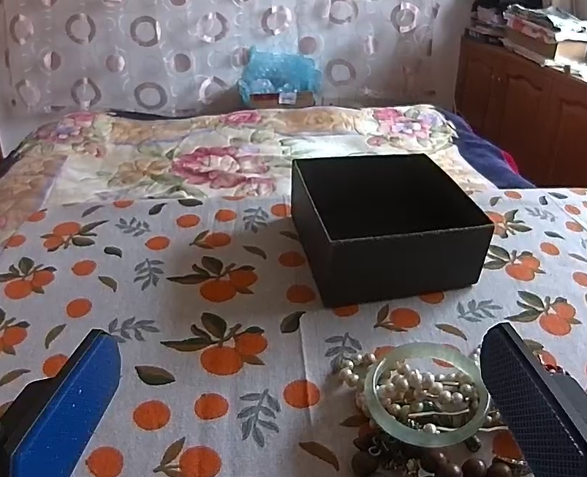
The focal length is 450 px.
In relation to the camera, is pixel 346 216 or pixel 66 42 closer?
pixel 346 216

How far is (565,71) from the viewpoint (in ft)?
4.749

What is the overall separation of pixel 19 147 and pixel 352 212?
48.41 inches

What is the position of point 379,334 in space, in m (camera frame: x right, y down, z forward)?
(0.057, 0.065, 0.292)

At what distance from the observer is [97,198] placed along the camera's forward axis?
0.990 metres

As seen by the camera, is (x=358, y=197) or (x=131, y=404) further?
(x=358, y=197)

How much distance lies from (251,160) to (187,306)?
0.950 m

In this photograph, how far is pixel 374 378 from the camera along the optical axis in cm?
23.6

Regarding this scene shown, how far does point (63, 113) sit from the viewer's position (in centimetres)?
196.7

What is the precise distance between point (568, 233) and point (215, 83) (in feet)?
6.336

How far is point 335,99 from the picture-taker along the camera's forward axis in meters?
2.154

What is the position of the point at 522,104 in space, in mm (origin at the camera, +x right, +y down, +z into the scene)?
(1011, -578, 1740)

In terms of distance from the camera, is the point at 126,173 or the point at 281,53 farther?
the point at 281,53

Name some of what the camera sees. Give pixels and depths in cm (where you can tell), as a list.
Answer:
- cloth (229, 329): 29.4 cm
- pale green jade bangle (428, 391)
- floral bed (229, 154): 125.5 cm

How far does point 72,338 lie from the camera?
10.85 inches

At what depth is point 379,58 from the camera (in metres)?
2.075

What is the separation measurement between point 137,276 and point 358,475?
0.718 feet

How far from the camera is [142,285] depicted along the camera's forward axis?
1.070 ft
